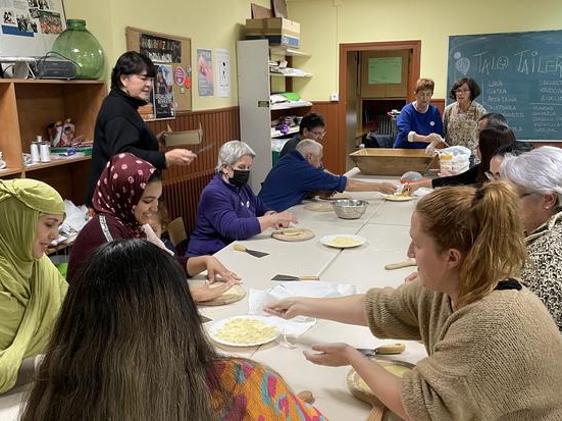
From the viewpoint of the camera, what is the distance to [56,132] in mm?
3241

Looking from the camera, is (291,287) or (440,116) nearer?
(291,287)

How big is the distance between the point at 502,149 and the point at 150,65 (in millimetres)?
1908

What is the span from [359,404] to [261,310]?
0.61 meters

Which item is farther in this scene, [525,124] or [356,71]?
[356,71]

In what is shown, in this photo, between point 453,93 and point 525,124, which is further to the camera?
point 525,124

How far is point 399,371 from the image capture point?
1.42 meters

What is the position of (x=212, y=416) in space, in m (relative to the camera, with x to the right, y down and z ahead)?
(-0.11, 0.33, 0.87)

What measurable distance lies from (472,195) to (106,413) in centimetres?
79

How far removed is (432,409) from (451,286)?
257 mm

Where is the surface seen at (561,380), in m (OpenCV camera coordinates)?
(0.58, 0.35, 1.12)

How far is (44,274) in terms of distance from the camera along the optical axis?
1.61 m

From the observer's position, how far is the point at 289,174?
12.0 feet

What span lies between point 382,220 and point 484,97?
3718mm

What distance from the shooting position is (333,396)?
4.40 feet

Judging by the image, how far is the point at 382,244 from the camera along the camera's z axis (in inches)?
107

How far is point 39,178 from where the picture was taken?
320 cm

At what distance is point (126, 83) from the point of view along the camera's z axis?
301cm

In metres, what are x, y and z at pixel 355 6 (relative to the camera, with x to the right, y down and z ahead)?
(0.91, -2.50, 6.60)

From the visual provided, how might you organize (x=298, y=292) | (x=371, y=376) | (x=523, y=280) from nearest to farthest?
(x=371, y=376), (x=523, y=280), (x=298, y=292)

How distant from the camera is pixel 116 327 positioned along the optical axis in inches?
32.4

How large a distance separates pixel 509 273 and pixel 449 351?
0.21 meters

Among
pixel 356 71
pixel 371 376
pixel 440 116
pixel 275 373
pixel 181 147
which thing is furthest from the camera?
pixel 356 71
